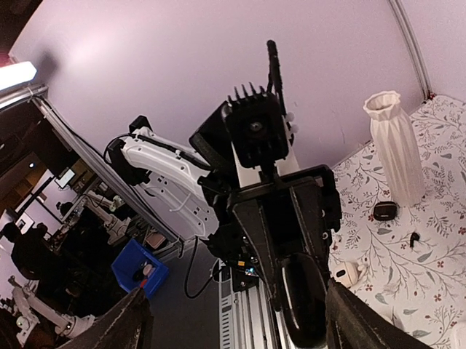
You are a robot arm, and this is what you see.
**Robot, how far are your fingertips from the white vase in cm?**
38.3

